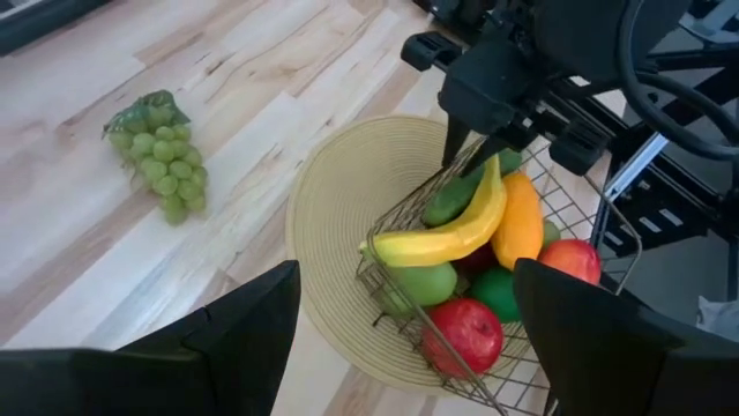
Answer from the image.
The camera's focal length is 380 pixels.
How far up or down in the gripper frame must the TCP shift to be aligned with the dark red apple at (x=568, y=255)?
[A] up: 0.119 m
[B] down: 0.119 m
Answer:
B
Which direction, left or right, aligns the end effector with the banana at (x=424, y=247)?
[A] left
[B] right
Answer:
B
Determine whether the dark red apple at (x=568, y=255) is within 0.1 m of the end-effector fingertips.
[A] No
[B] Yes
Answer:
A
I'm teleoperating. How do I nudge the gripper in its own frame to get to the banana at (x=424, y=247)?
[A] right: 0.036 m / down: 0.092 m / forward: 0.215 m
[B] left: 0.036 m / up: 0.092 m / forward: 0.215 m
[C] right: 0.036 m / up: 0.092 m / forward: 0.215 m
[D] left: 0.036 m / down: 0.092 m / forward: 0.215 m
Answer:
A
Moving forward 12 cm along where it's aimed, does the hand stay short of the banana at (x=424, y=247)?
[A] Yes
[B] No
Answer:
A
